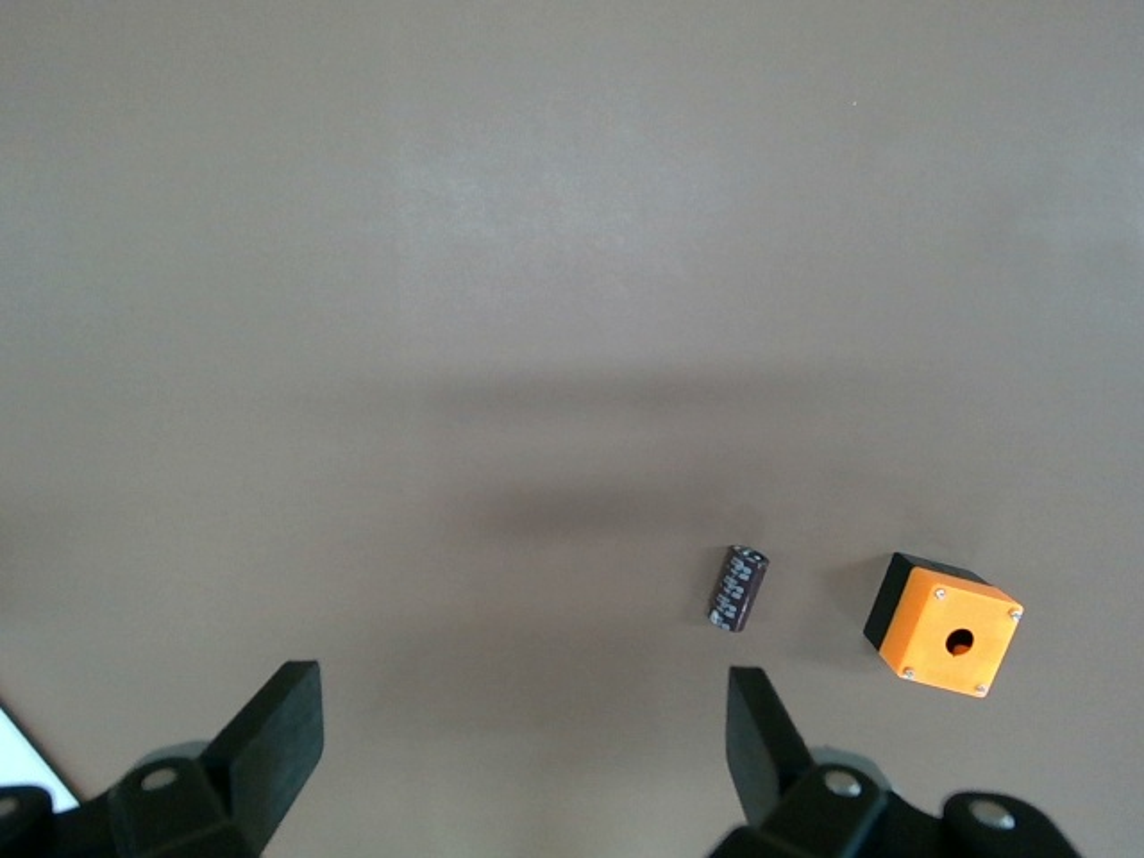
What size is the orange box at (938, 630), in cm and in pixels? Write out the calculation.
Physical size: about 9.0 cm
Endpoints: (918, 681), (962, 571)
Size in pixels = sqrt((962 - 918)^2 + (681 - 571)^2) = 118 px
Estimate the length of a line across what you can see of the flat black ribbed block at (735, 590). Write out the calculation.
Physical size: about 6.5 cm
Endpoints: (723, 627), (750, 550)
Size in pixels = sqrt((750 - 723)^2 + (627 - 550)^2) = 82 px
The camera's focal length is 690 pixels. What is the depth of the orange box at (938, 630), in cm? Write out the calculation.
Distance from the camera = focal length * physical size / size in pixels = 690 * 9.0 / 118 = 52.6 cm
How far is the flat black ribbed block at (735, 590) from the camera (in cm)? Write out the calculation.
Distance from the camera = focal length * physical size / size in pixels = 690 * 6.5 / 82 = 54.7 cm
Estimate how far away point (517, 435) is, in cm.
53.2
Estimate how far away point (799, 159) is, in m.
0.492
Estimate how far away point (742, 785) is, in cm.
13.5
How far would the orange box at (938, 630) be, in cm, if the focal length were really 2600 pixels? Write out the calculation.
Distance from the camera = focal length * physical size / size in pixels = 2600 * 9.0 / 118 = 198.3 cm
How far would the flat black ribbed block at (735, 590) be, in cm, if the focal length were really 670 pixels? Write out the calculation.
Distance from the camera = focal length * physical size / size in pixels = 670 * 6.5 / 82 = 53.1 cm
